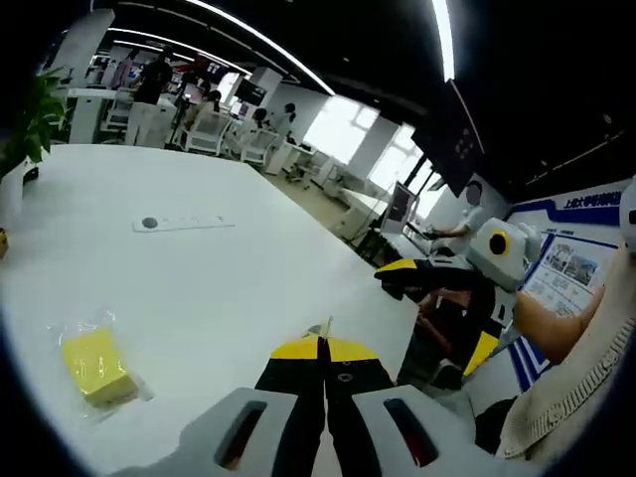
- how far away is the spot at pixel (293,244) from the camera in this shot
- 64.8 centimetres
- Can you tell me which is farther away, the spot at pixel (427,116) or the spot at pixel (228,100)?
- the spot at pixel (228,100)
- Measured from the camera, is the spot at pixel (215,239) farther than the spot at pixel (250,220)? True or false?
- false
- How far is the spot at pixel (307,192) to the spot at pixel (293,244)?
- 401.0 centimetres
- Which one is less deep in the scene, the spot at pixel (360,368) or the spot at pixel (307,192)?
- the spot at pixel (360,368)
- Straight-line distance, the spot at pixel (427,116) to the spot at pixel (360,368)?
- 84.9 centimetres
